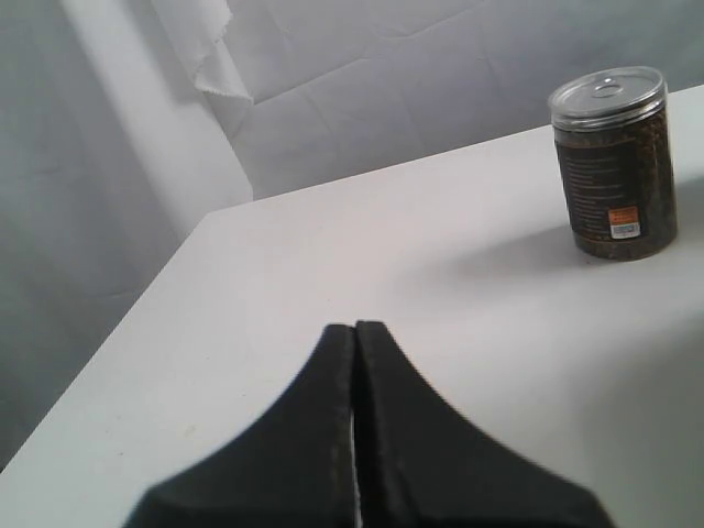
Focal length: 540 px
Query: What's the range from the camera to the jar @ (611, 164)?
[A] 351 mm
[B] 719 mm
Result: A
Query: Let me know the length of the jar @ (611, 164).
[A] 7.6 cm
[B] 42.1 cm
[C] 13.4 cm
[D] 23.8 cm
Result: C
